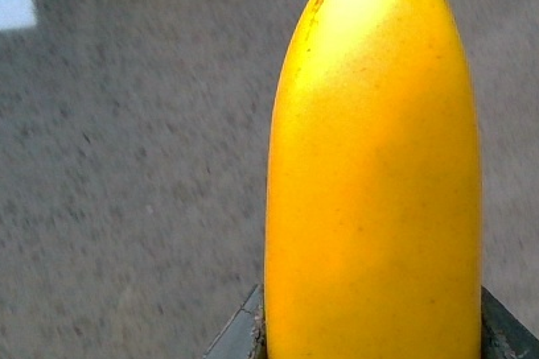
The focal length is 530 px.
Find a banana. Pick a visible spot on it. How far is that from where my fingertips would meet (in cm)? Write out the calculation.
Where the fingertips would meet: at (370, 300), depth ≈ 10.0 cm
Banana: at (375, 258), depth ≈ 7.3 cm
Forward = object depth - fingertip depth = 7.3 - 10.0 = -2.7 cm
Right of the fingertips ≈ -0.1 cm
Down from the fingertips ≈ -1.2 cm
Straight-line distance = √(forward² + right² + down²) = √((-2.7)² + (-0.1)² + (-1.2)²) = 3.0 cm
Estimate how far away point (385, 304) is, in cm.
7.3
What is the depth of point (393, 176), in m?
0.073
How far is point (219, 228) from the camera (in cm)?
27.9
